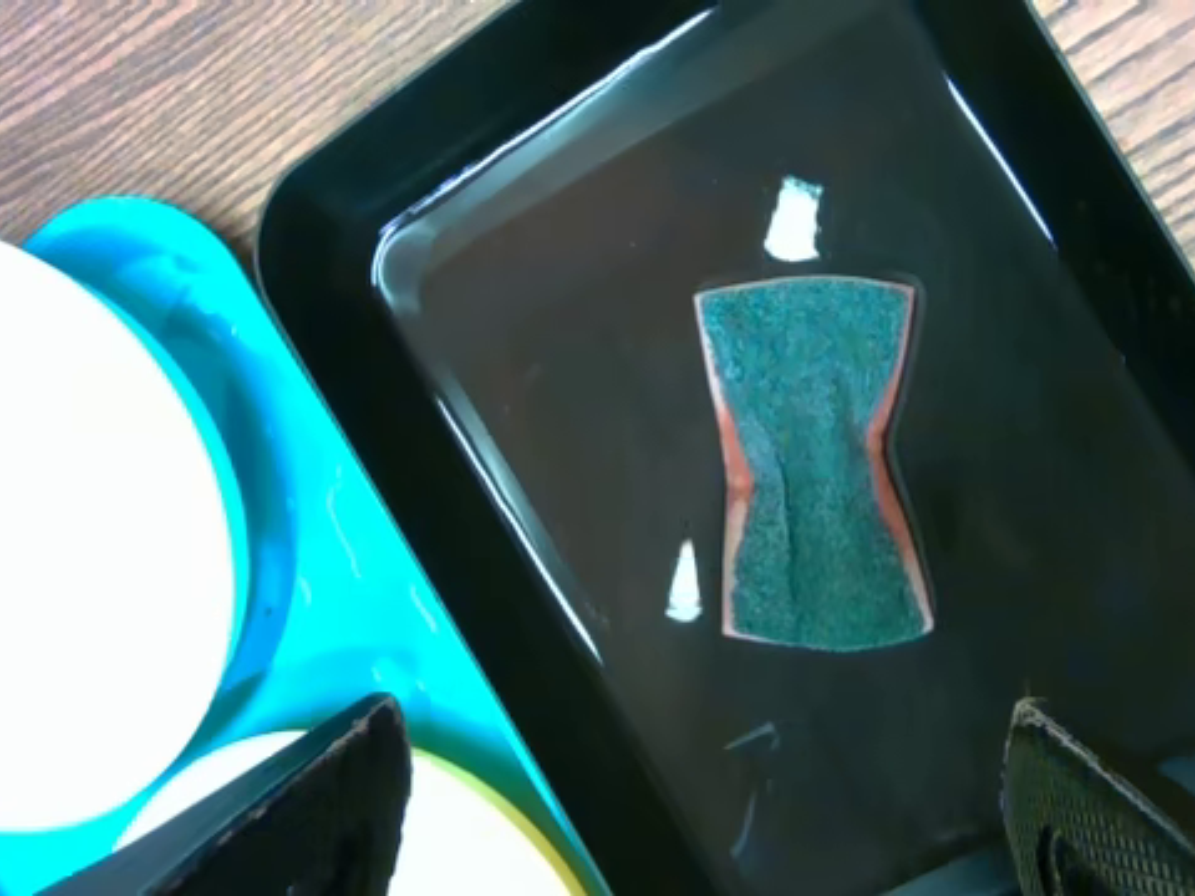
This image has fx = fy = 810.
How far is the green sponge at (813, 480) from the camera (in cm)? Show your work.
Actual size: about 10.1 cm
Opposite edges: (804, 280), (821, 650)
Size in pixels = sqrt((821 - 804)^2 + (650 - 280)^2) = 370 px
Distance = focal length * actual size / size in pixels = 810 * 10.1 / 370 = 22.1 cm
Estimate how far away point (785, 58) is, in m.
0.21
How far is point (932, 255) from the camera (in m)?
0.21
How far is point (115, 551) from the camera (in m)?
0.26
